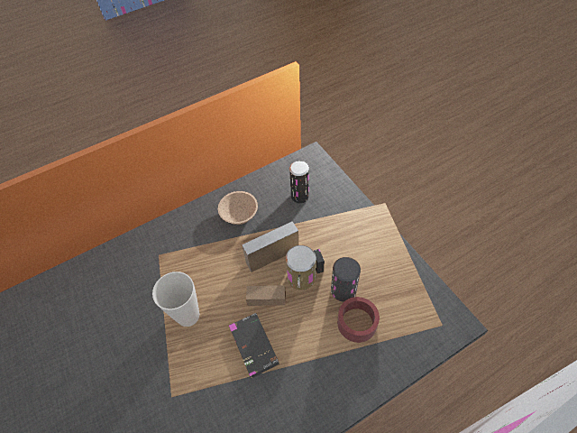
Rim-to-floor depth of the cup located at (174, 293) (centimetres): 14.6 centimeters
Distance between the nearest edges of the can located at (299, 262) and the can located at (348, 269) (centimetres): 4.5 centimeters
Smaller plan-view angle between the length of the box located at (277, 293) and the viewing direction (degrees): 87°
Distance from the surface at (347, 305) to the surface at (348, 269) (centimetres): 9.7 centimeters
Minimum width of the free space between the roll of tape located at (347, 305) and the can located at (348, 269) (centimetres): 1.1 centimeters
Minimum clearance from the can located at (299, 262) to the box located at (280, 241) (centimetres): 4.2 centimeters
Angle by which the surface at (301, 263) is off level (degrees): 0°
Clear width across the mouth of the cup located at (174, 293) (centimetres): 8.9 centimeters
